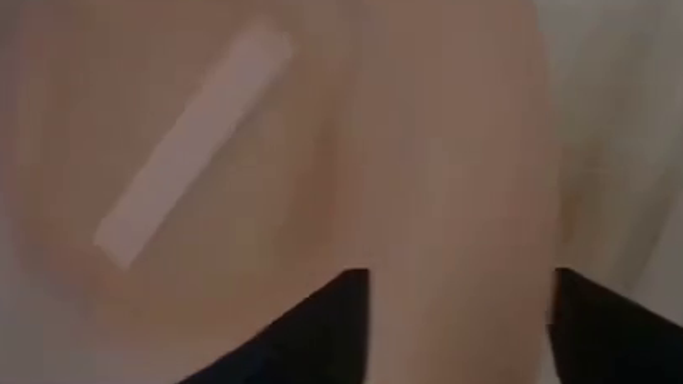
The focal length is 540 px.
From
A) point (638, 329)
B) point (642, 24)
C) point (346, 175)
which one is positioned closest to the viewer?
point (638, 329)

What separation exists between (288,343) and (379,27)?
0.072 m

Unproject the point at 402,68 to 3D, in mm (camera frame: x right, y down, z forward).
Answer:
(14, -27, 116)

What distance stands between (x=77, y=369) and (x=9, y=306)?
0.078 ft

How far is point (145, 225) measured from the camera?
0.137 m

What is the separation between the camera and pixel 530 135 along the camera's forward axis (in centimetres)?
11.1

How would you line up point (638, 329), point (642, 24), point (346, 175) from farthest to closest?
point (346, 175), point (642, 24), point (638, 329)

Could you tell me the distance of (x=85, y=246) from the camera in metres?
0.142

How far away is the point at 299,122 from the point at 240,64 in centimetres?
1.9

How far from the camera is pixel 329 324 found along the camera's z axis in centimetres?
7.8

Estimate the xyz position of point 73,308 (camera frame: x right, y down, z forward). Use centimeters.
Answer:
(-6.7, 3.0, 14.6)

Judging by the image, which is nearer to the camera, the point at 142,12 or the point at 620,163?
the point at 620,163

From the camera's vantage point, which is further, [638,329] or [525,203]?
[525,203]

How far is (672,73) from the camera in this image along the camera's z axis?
101mm

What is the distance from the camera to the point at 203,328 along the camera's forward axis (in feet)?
0.455

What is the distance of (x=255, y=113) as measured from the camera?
0.127 m

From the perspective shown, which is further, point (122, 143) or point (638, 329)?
point (122, 143)

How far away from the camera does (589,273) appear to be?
11.2 centimetres

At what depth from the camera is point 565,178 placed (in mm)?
110

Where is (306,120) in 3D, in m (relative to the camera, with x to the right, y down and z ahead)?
(-0.007, -0.016, 0.124)

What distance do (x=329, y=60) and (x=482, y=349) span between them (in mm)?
74

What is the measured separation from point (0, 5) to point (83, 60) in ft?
0.078

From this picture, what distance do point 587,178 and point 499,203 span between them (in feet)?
0.064
